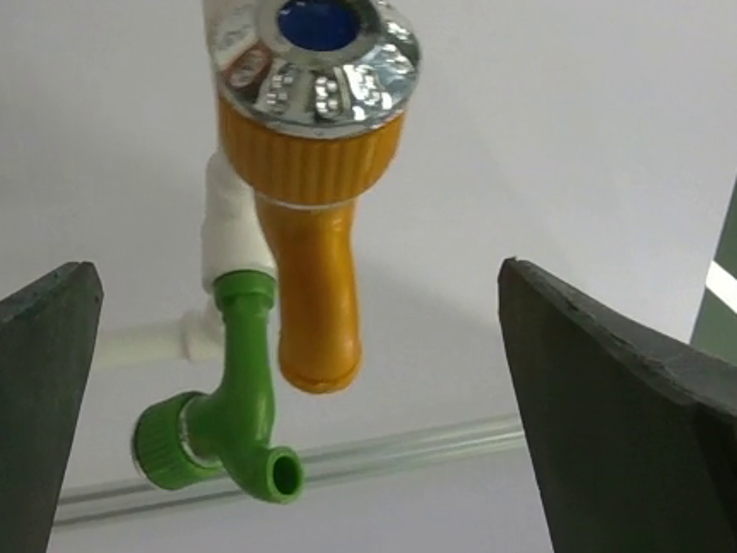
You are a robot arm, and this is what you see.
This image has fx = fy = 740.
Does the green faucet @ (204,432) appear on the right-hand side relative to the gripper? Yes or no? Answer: no
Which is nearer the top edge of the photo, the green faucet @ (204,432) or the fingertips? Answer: the fingertips
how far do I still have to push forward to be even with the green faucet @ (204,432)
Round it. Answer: about 3 centimetres
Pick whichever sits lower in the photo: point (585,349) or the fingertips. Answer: point (585,349)
